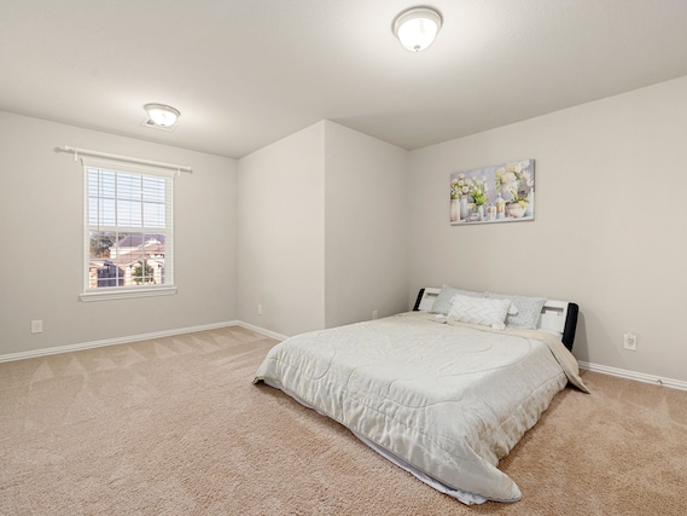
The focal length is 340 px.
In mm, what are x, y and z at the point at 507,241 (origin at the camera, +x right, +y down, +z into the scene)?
(1731, -177, 3527)

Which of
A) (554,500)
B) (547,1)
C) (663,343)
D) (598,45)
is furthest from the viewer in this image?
(663,343)

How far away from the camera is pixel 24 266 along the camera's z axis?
3.57 metres

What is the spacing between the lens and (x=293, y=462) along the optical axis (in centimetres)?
176

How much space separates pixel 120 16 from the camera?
80.6 inches

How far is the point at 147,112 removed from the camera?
3.39m

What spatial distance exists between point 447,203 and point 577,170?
1351mm

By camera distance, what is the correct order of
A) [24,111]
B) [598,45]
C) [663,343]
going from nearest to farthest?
[598,45]
[663,343]
[24,111]

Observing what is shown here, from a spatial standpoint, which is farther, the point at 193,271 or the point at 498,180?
the point at 193,271

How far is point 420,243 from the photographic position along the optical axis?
4352 mm

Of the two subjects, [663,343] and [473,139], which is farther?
[473,139]

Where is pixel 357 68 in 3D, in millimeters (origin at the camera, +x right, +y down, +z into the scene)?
(113, -1398, 2527)

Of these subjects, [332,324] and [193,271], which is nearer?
[332,324]

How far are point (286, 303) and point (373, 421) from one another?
8.12 ft

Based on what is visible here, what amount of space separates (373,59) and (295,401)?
248 centimetres

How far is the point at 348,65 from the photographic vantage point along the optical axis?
8.19 feet

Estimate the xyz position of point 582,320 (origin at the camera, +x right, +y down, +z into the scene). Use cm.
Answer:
(218, 57, 303)

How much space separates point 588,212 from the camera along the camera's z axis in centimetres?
300

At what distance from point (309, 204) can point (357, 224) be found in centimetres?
58

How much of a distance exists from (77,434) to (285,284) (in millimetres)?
2355

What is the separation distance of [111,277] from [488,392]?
423 cm

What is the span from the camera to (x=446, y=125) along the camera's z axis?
3574 millimetres

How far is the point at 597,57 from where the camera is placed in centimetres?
229
